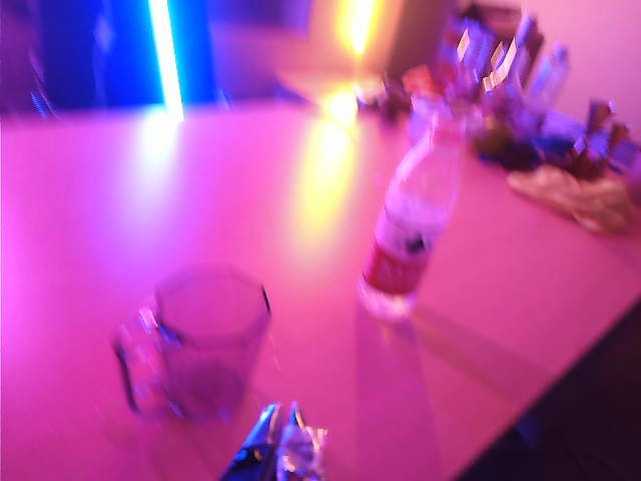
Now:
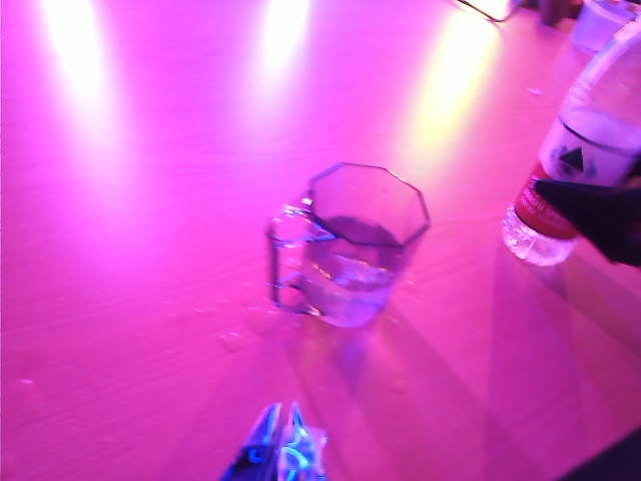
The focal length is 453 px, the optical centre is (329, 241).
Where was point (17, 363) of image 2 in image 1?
out of view
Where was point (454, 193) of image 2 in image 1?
[313, 276]
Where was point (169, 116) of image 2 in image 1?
[25, 242]
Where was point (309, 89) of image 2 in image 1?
[172, 197]
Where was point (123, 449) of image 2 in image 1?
out of view
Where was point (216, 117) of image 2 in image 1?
[76, 236]
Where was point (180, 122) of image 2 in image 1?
[37, 246]
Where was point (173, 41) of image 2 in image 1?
[29, 166]
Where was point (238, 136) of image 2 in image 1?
[100, 252]
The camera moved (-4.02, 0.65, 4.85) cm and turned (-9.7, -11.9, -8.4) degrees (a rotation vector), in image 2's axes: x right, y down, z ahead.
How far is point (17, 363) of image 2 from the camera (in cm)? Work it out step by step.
Match in image 1: out of view, so can't triangulate
Depth ≈ 28.9 cm
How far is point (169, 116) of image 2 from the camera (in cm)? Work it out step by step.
Match in image 1: (25, 242)
Lens distortion: small
Without the rotation = (25, 242) rotated by (9.7, 11.9, 8.4) degrees = (150, 134)
Shift in x = 150 − 169 = -19 px
Pixels from centre = 150 − 329 = -179 px
Depth = (focal length × move right − pixels from centre × move ahead) ÷ shift = (453 × (-4.02) − (-179) × 4.85) ÷ (-19) = (-1821.06 − (-868.15)) ÷ (-19) = -952.91 ÷ (-19) = 50.2 cm
